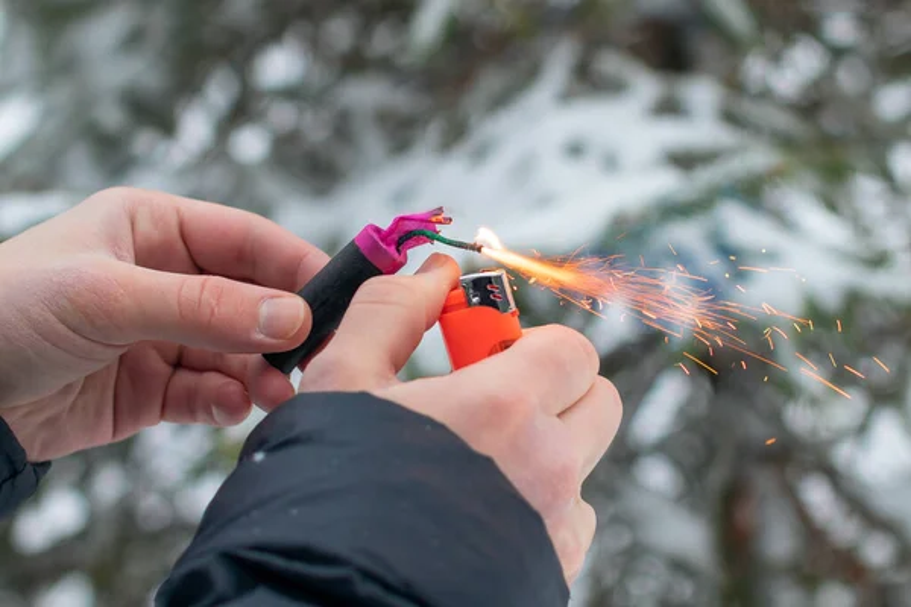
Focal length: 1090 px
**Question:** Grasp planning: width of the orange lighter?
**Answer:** Roughly 28 millimetres

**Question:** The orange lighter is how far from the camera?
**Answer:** Roughly 363 millimetres

